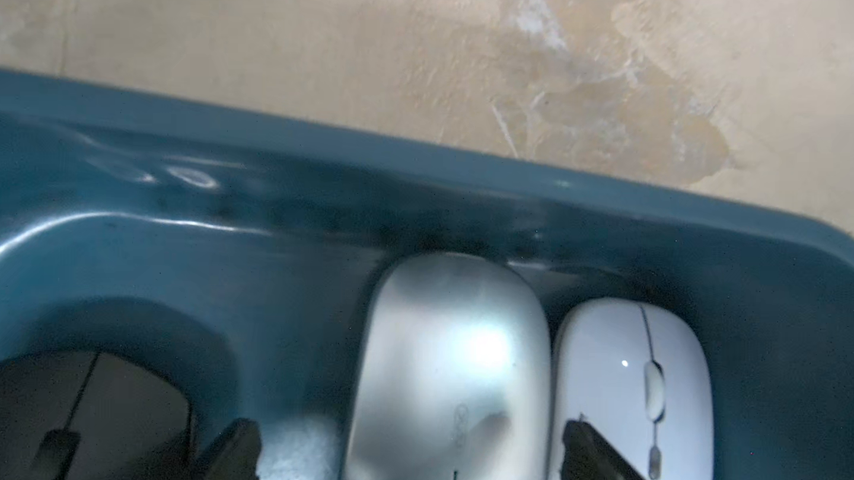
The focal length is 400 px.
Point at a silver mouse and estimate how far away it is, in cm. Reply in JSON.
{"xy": [447, 441], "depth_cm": 10.3}
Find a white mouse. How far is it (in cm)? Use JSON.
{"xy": [633, 377], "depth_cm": 11.9}
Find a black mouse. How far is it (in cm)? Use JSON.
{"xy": [60, 447], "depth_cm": 8.8}
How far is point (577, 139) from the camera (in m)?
0.145
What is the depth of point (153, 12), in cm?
11.8
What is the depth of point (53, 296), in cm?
10.7
